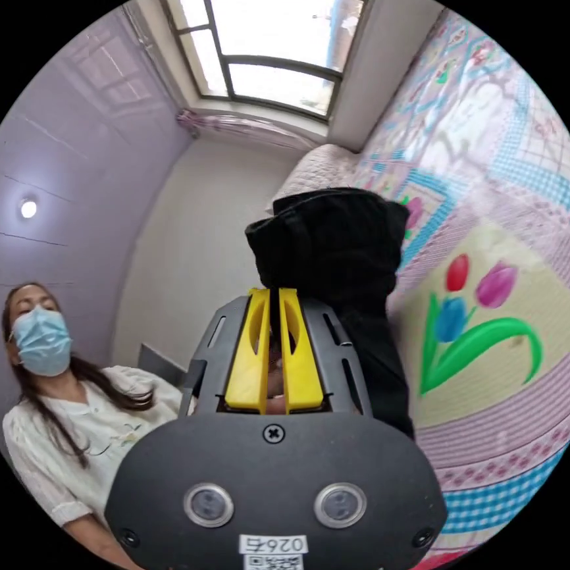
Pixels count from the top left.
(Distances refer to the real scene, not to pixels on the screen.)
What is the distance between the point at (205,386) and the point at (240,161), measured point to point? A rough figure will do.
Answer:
Straight line: 228 cm.
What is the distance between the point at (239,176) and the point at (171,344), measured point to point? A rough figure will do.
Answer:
Straight line: 205 cm.
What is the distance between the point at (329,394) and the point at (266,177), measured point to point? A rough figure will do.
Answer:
Straight line: 211 cm.
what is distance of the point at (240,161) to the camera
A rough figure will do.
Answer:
179 cm, roughly.
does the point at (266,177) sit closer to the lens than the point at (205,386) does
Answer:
No
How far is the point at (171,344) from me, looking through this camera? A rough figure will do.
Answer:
About 184 cm from the camera.
